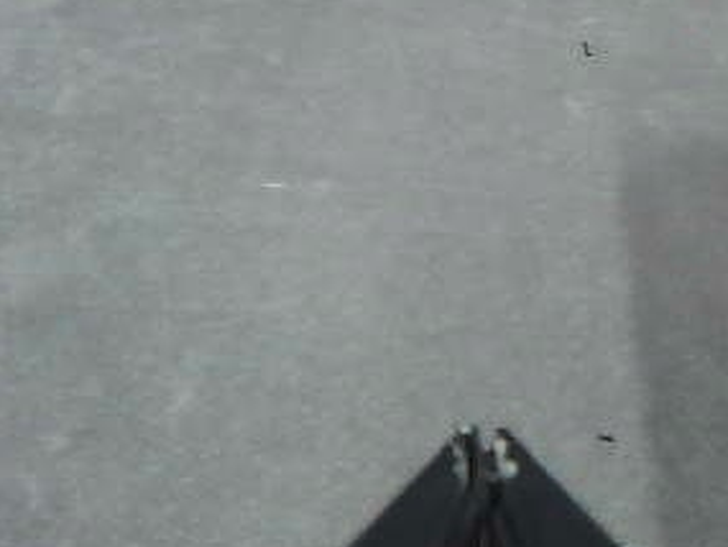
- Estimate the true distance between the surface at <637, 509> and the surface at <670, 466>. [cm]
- ~1.8 cm
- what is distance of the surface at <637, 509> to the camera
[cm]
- Approximately 28.0 cm.
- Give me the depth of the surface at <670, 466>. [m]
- The camera is 0.291 m from the surface at <670, 466>.
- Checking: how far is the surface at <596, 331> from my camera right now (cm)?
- Approximately 33.8 cm.
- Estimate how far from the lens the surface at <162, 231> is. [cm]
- I'd estimate 39.2 cm.
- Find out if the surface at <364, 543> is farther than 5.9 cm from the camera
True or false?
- true
